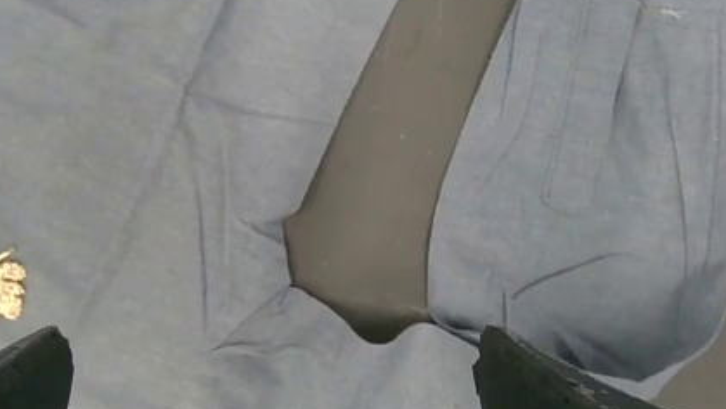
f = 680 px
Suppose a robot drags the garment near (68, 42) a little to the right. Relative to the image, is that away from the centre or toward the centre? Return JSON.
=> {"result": "toward the centre"}
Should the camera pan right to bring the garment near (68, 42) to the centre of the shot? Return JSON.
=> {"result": "no"}
